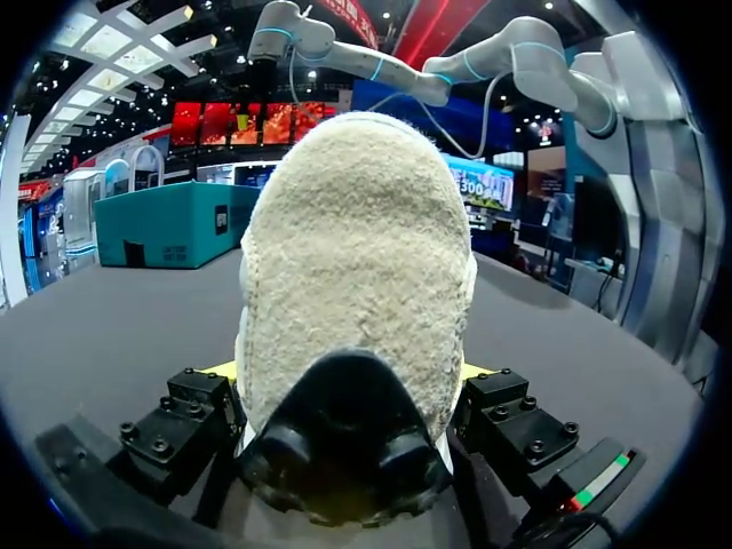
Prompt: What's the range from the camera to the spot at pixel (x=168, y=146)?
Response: The camera is 12.2 ft from the spot at pixel (x=168, y=146).

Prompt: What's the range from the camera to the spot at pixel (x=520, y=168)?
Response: The camera is 11.3 ft from the spot at pixel (x=520, y=168).

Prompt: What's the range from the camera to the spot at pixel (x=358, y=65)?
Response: The camera is 1.6 ft from the spot at pixel (x=358, y=65).

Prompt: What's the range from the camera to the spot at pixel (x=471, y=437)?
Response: The camera is 0.2 ft from the spot at pixel (x=471, y=437).

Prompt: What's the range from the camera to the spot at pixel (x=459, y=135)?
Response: The camera is 7.4 ft from the spot at pixel (x=459, y=135).

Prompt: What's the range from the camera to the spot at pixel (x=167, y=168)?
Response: The camera is 12.9 ft from the spot at pixel (x=167, y=168).

